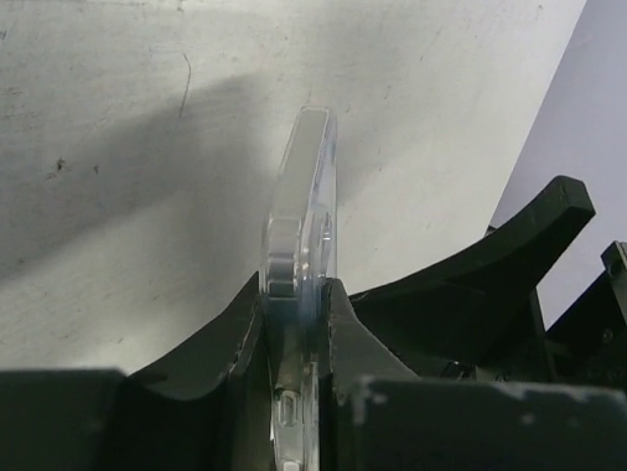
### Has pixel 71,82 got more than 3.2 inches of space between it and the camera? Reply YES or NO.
YES

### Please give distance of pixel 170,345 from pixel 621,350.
6.6 inches

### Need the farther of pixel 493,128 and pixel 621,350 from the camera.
pixel 493,128

